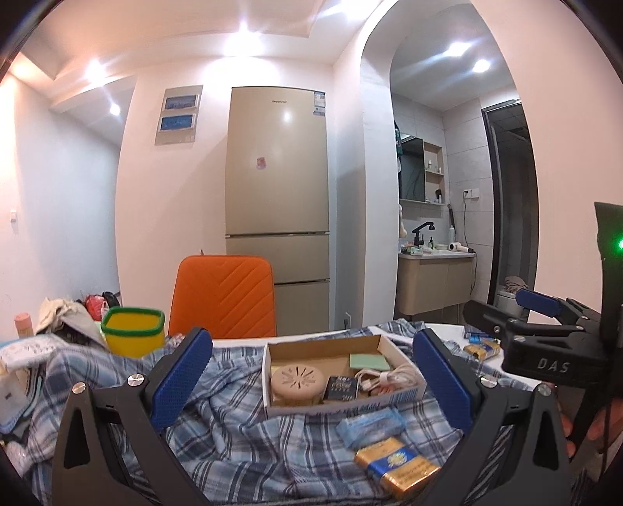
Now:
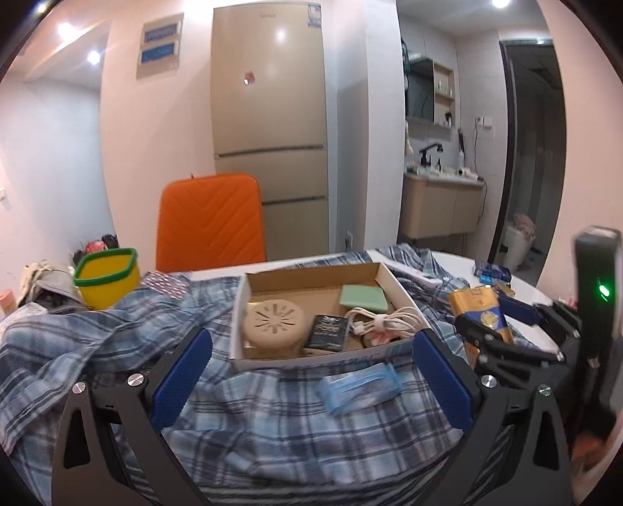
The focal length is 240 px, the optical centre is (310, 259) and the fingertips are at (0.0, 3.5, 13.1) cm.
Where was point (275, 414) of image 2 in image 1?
[303, 448]
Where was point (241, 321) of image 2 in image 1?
[268, 379]
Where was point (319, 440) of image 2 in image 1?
[342, 466]
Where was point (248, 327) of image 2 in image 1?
[276, 383]
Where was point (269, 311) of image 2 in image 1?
[292, 372]
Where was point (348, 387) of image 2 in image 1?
[363, 425]
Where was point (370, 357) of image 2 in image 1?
[378, 404]
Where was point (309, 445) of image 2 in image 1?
[334, 471]
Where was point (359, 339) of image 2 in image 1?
[367, 394]
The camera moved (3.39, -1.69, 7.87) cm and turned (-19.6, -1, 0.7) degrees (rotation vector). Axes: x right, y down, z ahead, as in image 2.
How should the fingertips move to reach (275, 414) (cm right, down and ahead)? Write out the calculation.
Match in image 1: (303, 448)
Lens distortion: too large to triangulate
Depth ≈ 20.0 cm
Right of the camera ≈ -3.5 cm
Down from the camera ≈ 15.3 cm
From the fingertips = (right, down, depth) − fingertips = (-3.5, 15.3, 20.0) − (0.0, 3.5, 13.1) = (-3.5, 11.8, 6.9) cm
Would the fingertips close on that exact spot? no
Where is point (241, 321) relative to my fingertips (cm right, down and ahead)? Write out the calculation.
Match in image 1: (268, 379)
Lens distortion: large, but it mostly cancels out here
With the camera's turn undone = (268, 379) rotated by (19.6, 1, -0.7) degrees = (277, 289)
Shift in x = 277 − 241 = 36 px
Pixels from centre = 277 − 310 = -33 px
Depth = (focal length × move right − pixels from centre × move ahead) / shift = (240 × 3.39 − (-33) × 7.87) / 36 = (813.6 − (-259.71)) / 36 = 1073.31 / 36 = 29.8 cm
Right of the camera ≈ -9.0 cm
Down from the camera ≈ 8.0 cm
From the fingertips = (right, down, depth) − fingertips = (-9.0, 8.0, 29.8) − (0.0, 3.5, 13.1) = (-9.0, 4.5, 16.7) cm
Would the fingertips close on that exact spot? no
